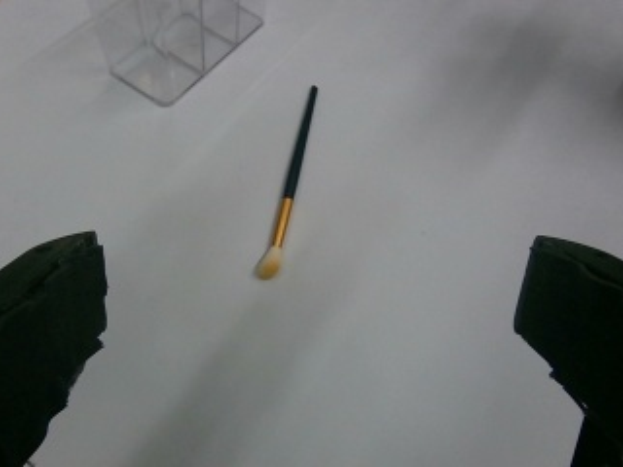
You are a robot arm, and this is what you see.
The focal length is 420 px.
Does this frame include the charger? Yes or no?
No
